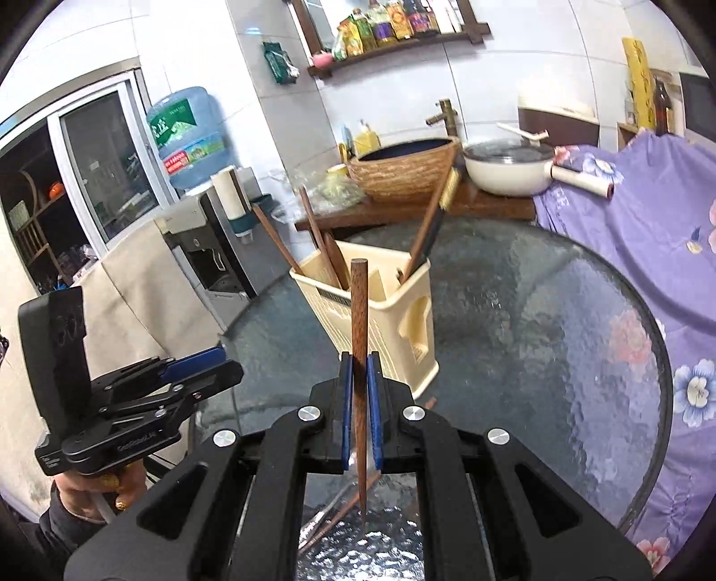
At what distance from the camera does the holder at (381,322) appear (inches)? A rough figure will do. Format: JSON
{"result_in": 9}
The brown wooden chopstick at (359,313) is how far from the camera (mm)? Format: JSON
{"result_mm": 113}
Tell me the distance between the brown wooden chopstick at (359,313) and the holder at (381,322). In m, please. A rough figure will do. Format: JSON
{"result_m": 0.12}
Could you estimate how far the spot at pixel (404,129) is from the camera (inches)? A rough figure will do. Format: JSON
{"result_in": 40}
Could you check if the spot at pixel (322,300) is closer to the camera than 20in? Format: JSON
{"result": true}
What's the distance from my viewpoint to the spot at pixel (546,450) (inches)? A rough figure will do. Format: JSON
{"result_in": 8}
